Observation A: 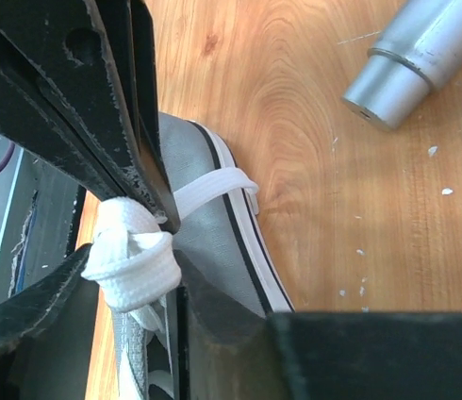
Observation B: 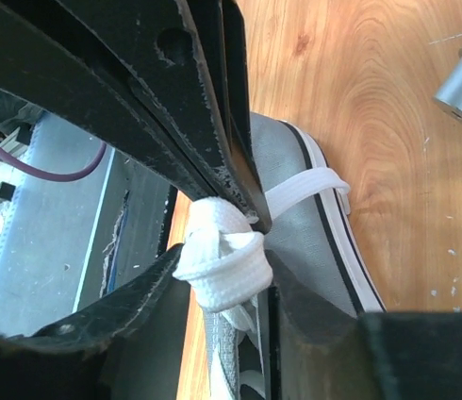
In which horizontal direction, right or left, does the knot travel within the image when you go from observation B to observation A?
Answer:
Left.
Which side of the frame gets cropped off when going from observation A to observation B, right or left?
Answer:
Right.
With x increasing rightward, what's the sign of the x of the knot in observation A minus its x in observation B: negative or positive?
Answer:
Negative.
